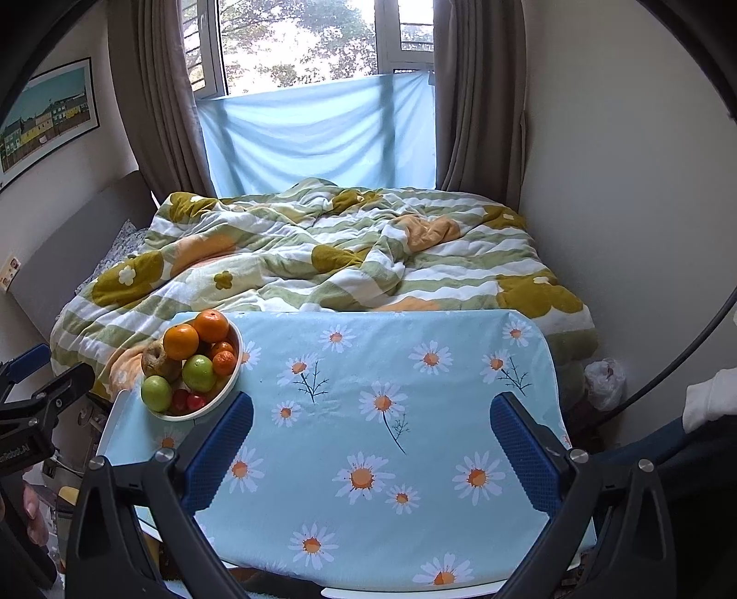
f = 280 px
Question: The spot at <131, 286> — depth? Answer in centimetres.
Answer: 76.0 centimetres

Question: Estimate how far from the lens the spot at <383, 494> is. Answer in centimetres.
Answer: 27.1 centimetres

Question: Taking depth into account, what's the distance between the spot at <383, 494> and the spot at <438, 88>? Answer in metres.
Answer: 1.462 metres

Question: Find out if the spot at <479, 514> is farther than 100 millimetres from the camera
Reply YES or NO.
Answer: YES

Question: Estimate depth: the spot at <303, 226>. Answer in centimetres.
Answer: 106.7 centimetres

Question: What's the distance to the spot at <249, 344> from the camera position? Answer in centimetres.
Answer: 43.2 centimetres

